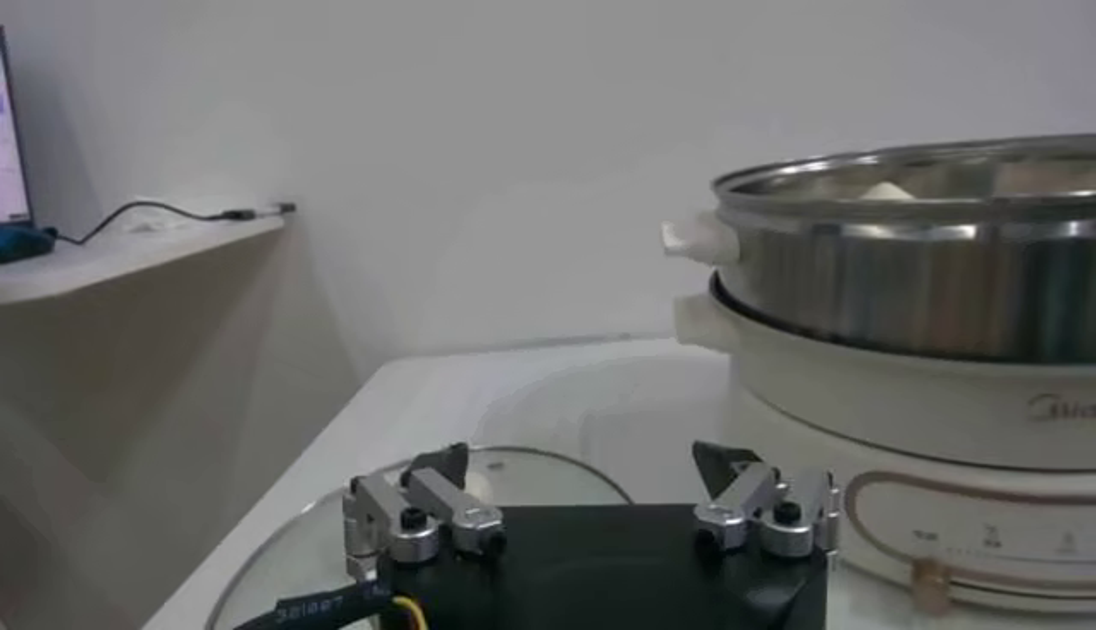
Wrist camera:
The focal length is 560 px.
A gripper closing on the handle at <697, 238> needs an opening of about 5 centimeters.
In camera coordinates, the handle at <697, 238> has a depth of 35 centimeters.
